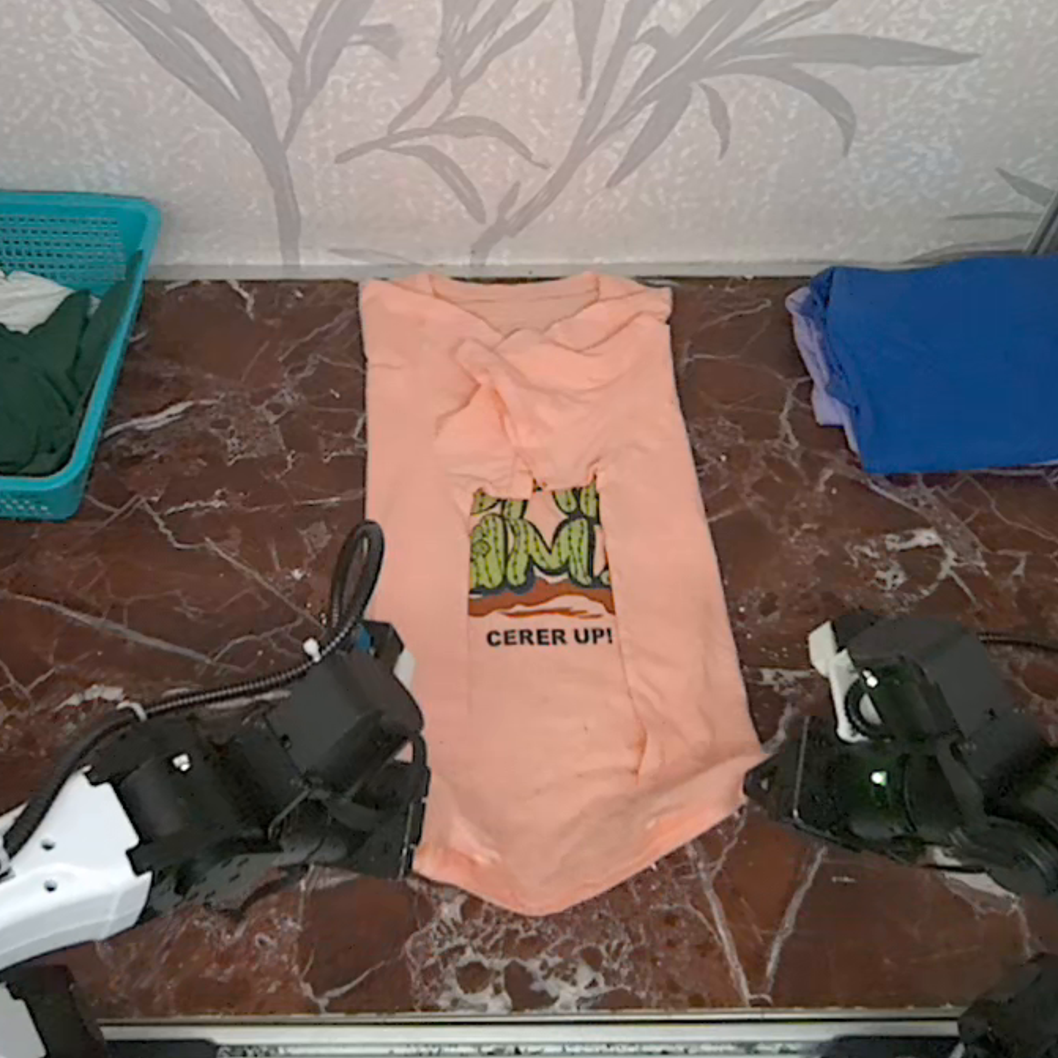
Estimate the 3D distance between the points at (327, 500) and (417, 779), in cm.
40.2
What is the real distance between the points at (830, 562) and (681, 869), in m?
0.31
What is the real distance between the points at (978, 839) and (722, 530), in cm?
47.2
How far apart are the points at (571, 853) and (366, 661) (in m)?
0.30
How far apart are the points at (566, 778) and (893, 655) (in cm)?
34.9
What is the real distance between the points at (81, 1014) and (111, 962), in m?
0.14
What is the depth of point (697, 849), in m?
0.86
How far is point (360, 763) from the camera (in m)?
0.61
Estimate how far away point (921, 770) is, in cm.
64.5
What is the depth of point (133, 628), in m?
0.98
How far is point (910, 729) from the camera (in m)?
0.63
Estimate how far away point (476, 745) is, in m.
0.90
